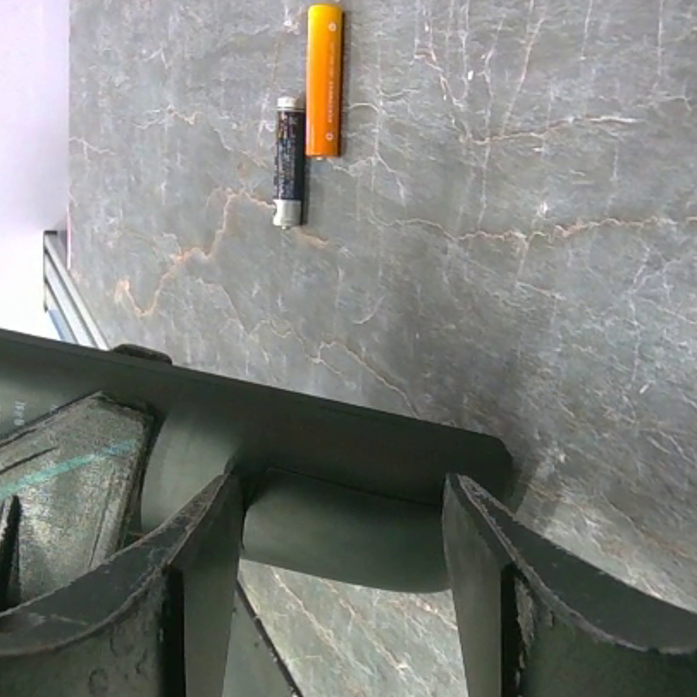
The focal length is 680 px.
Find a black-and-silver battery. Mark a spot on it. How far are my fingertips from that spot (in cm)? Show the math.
Where the fingertips would meet: at (341, 489), depth ≈ 14.9 cm
Black-and-silver battery: at (291, 109), depth ≈ 22.1 cm
Forward = object depth - fingertip depth = 22.1 - 14.9 = 7.2 cm
Right of the fingertips ≈ -1.7 cm
Down from the fingertips ≈ -11.7 cm
Total distance = √(forward² + right² + down²) = √(7.2² + (-1.7)² + (-11.7)²) = 13.8 cm
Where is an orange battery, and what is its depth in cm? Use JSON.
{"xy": [326, 18], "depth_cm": 19.7}
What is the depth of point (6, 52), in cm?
49.1
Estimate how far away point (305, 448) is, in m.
0.146
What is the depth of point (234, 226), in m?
0.283
